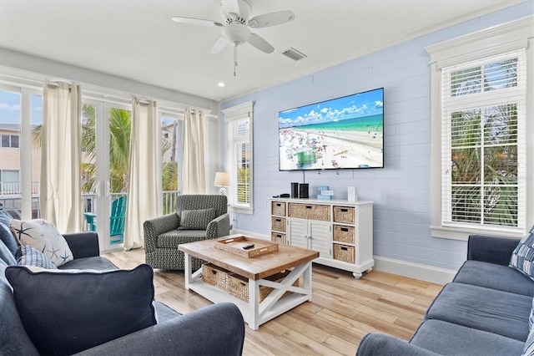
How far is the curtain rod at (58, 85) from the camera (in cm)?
368.0
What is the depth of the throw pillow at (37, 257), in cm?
166.0
